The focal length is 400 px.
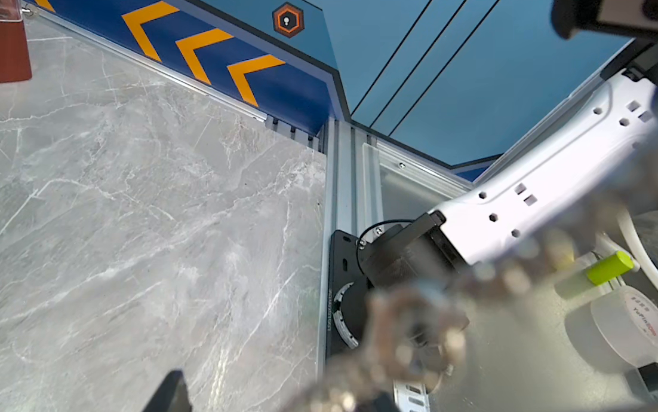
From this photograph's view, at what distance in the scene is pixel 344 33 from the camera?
534mm

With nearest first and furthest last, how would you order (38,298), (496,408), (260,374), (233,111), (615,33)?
1. (615,33)
2. (38,298)
3. (260,374)
4. (496,408)
5. (233,111)

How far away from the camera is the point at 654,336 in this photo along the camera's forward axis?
633mm

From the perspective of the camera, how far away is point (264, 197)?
46.8 cm

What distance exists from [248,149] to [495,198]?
0.952ft

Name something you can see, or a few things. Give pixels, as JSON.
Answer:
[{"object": "silver necklace", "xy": [412, 317]}]

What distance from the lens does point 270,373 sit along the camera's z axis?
14.26 inches

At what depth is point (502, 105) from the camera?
0.615 m

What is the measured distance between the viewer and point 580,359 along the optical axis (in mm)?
601

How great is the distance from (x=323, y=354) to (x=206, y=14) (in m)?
0.427

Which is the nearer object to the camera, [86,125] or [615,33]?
[615,33]

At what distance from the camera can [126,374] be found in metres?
0.300

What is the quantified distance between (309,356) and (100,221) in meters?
0.227

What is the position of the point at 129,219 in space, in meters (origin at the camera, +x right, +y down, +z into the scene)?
(-0.192, 0.012, 0.364)

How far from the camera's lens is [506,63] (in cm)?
56.6

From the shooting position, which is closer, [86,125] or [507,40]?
[86,125]

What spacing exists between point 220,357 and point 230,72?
393 millimetres

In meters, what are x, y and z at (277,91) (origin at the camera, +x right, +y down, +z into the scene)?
(-0.083, -0.168, 0.602)
